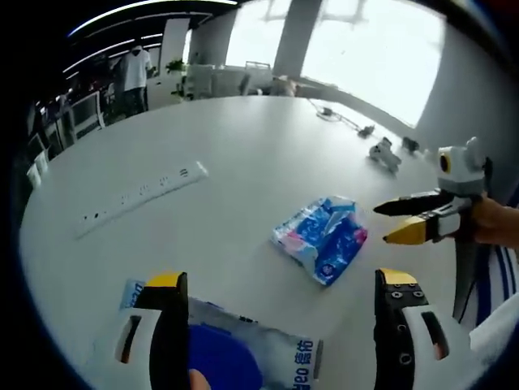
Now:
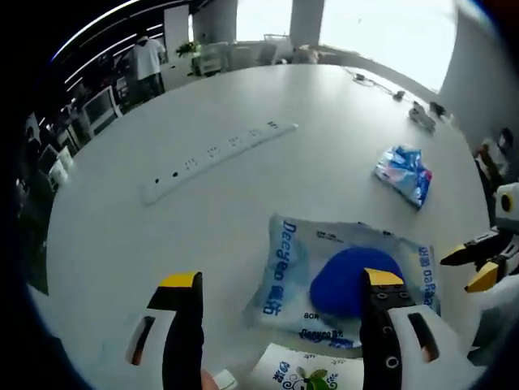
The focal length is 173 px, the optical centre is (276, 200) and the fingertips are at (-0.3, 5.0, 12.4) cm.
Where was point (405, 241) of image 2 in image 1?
[277, 332]
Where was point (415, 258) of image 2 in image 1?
[289, 353]
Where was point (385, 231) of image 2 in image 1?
[244, 317]
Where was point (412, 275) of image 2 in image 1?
[277, 372]
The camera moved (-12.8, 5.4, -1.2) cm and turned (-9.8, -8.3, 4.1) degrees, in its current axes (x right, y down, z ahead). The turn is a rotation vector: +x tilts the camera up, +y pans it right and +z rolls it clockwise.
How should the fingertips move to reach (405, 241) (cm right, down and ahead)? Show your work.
Same point in image 1: (277, 332)
Lens distortion: too large to triangulate
Depth: about 16.7 cm
Right of the camera: about 16.1 cm
Down from the camera: about 5.2 cm
From the fingertips = (right, down, depth) - fingertips = (16.1, 5.2, 16.7) - (-0.3, 5.0, 12.4) = (16.4, 0.2, 4.3) cm
Between the fingers? no
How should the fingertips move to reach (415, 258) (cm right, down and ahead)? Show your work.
Same point in image 1: (289, 353)
Lens distortion: too large to triangulate
Depth: about 15.0 cm
Right of the camera: about 17.0 cm
Down from the camera: about 7.1 cm
From the fingertips = (right, down, depth) - fingertips = (17.0, 7.1, 15.0) - (-0.3, 5.0, 12.4) = (17.3, 2.1, 2.6) cm
Between the fingers? no
